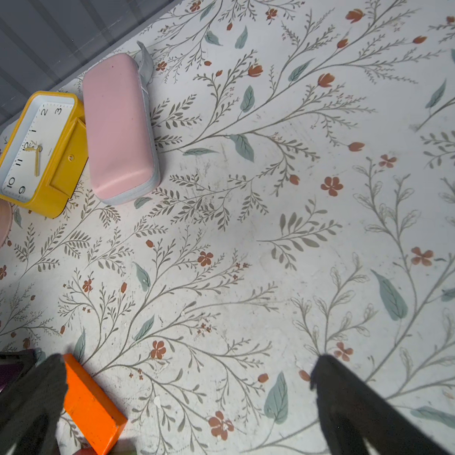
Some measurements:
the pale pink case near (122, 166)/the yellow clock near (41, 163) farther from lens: The yellow clock
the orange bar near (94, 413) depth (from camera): 22.8 cm
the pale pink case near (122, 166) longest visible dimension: 17.1 cm
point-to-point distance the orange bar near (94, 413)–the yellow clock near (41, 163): 26.7 cm
